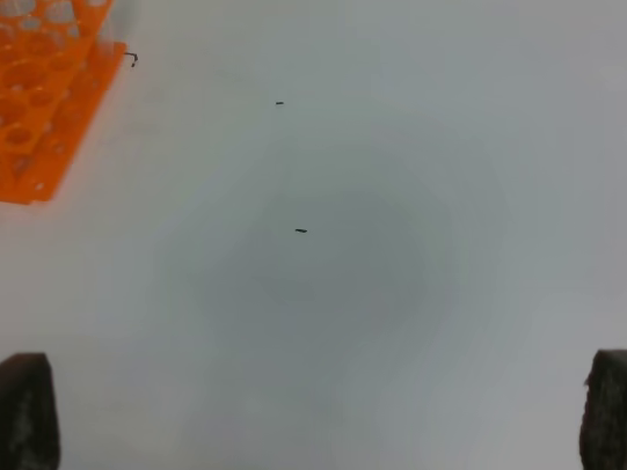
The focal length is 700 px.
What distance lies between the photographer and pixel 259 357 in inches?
16.36

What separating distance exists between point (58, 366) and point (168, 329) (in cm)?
6.5

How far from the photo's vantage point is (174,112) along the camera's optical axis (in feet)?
1.780

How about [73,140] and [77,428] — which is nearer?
[77,428]

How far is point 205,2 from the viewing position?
633mm

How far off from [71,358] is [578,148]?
38.6 cm

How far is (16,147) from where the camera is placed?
1.433ft

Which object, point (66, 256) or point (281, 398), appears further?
point (66, 256)

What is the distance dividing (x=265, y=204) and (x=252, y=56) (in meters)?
0.165

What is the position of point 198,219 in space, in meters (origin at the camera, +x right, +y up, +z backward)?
(-0.078, 0.011, -0.478)

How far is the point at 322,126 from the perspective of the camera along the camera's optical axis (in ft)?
1.770

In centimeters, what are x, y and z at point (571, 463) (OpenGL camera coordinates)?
(13.7, -12.2, -38.5)

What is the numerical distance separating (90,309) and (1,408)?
1.147 ft

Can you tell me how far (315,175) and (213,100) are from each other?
0.112 m

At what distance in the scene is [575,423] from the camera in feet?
1.308

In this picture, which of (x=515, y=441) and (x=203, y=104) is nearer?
(x=515, y=441)

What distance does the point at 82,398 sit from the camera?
0.395m

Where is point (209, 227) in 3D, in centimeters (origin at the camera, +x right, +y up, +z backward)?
(-7.0, 0.5, -47.4)

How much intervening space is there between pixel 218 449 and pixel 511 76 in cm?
38.4

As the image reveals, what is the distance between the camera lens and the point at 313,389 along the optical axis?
15.93 inches

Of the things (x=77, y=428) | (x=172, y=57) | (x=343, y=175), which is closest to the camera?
(x=77, y=428)

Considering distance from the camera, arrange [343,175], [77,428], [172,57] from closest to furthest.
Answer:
[77,428] < [343,175] < [172,57]

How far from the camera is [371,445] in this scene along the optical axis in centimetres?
38.6
